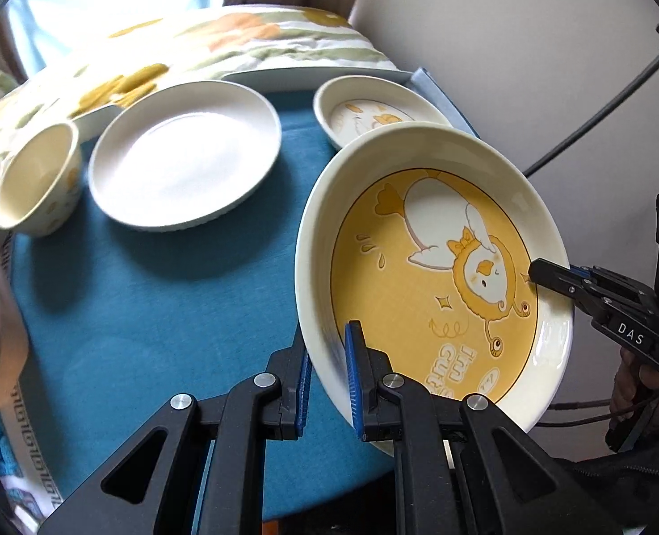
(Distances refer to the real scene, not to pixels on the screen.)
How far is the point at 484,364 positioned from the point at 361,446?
0.119 m

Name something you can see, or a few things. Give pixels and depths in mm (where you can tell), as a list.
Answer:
- table (152,325): 183 mm
- cartoon duck (440,212): 162 mm
- plain white round plate (183,155): 235 mm
- black beak (598,298)
- duck drawing (371,110): 318 mm

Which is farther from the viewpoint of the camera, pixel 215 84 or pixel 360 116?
pixel 360 116

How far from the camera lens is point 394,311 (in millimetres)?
139

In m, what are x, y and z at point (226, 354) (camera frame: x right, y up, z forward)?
(-0.079, -0.067, 0.192)

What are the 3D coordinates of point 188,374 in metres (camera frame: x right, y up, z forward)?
(-0.106, -0.082, 0.178)

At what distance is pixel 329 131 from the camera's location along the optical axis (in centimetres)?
26.4

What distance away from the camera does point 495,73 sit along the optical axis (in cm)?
47.2

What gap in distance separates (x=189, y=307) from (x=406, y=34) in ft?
3.343

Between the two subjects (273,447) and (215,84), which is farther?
(215,84)

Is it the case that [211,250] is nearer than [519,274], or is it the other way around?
[519,274]

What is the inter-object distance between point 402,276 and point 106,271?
0.238 meters

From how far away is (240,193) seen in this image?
0.697 feet

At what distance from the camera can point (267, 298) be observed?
0.217 m

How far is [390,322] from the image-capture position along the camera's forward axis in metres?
0.137

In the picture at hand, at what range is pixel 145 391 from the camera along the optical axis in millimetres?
158

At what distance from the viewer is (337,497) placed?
6.47 inches

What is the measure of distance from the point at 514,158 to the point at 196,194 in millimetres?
687
